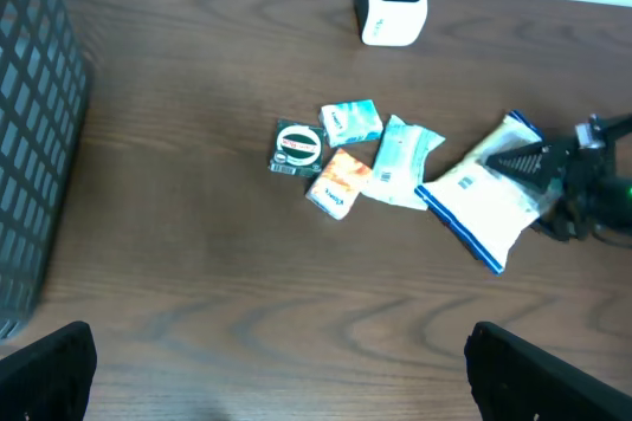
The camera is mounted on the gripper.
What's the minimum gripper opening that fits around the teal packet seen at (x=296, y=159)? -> The width of the teal packet seen at (x=296, y=159) is 5.9 cm.
